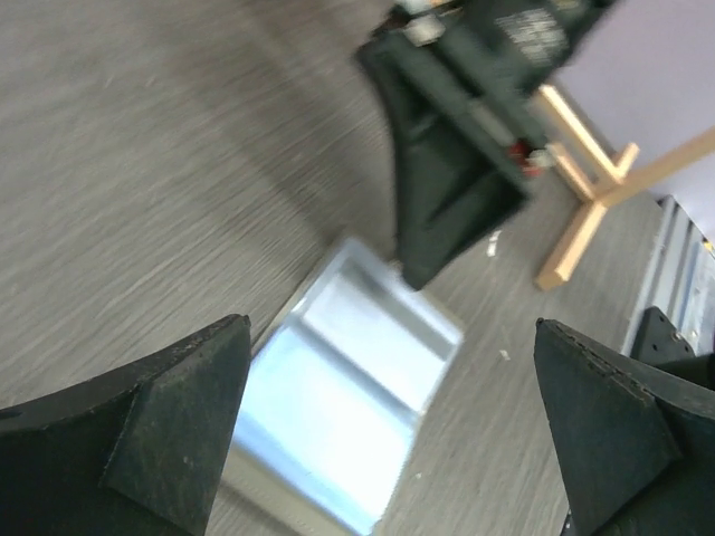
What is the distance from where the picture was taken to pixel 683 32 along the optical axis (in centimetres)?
46.5

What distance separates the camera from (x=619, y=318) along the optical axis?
42.1cm

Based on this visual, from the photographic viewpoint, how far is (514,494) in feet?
0.956

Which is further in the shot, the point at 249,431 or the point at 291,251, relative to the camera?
the point at 291,251

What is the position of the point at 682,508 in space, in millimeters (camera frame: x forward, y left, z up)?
(67, -49, -36)

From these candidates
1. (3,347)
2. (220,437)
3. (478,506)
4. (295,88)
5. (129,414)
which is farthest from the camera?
(295,88)

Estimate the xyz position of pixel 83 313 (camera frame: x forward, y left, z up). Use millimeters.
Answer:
(221, 119, -20)

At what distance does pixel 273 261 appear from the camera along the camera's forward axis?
275 mm

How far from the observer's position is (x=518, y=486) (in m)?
0.296

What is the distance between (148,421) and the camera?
91 mm

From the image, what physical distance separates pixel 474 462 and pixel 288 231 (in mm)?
178

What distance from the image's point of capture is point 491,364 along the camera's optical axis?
32.4 centimetres

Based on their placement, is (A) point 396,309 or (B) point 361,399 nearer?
(B) point 361,399

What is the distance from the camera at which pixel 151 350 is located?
0.747 ft

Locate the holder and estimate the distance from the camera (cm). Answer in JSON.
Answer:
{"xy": [341, 403], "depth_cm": 24.9}

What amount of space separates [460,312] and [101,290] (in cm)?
21.3

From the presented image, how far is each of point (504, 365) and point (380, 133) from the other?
19.1cm

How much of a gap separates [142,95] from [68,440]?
0.250 m
